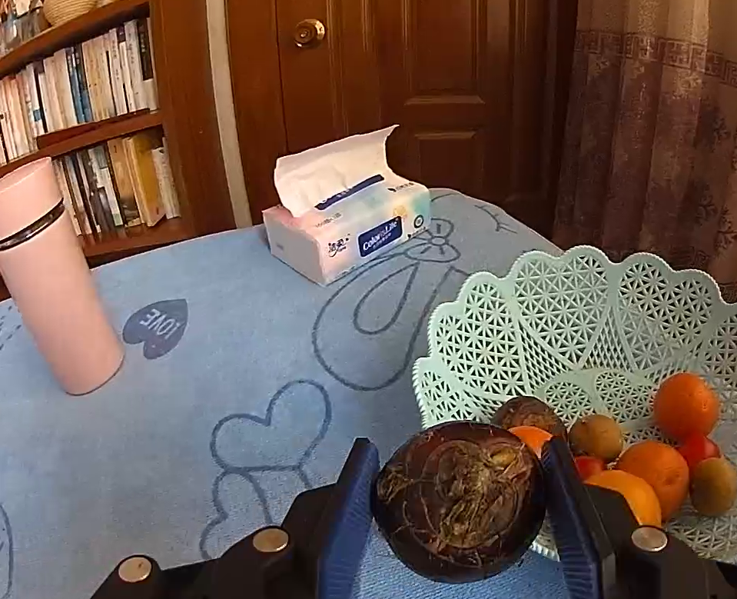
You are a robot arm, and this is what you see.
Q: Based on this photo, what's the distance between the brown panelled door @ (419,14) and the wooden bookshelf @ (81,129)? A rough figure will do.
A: That's roughly 82 centimetres.
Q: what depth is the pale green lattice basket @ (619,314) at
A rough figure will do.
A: Roughly 28 centimetres.
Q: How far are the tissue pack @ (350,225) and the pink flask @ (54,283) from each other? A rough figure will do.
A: approx 23 centimetres
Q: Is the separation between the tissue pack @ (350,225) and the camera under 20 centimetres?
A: no
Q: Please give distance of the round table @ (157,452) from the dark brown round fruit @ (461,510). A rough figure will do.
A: Roughly 23 centimetres.
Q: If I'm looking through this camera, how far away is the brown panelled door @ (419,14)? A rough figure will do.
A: About 95 centimetres.
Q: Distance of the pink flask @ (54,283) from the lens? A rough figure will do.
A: 27 centimetres, roughly.
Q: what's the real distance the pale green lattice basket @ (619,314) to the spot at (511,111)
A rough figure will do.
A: Straight line: 93 centimetres.
